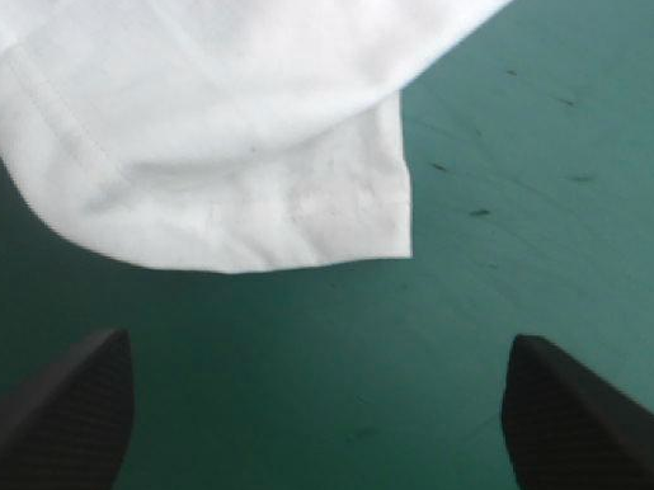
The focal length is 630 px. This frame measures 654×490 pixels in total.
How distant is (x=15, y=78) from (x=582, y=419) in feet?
0.52

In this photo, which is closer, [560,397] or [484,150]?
[560,397]

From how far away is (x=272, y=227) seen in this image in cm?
18.3

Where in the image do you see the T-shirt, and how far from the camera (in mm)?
(200, 90), 167 mm

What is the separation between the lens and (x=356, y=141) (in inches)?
7.12

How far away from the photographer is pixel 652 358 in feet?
0.68

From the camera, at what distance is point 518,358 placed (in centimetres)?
11.7

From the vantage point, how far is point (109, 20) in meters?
0.17

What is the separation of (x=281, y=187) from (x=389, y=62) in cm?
4.6

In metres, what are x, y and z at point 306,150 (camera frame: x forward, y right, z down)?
(0.180, -0.006, -0.027)

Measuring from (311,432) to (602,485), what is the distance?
12.3cm

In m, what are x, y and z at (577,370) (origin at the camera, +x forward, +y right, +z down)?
(0.106, 0.041, 0.020)

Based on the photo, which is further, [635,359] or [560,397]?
[635,359]

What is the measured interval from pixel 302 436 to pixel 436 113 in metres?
0.11

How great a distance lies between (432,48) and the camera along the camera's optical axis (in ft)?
0.57

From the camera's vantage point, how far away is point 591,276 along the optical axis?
198 millimetres

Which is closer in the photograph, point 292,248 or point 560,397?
point 560,397

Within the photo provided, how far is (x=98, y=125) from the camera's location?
6.63 inches
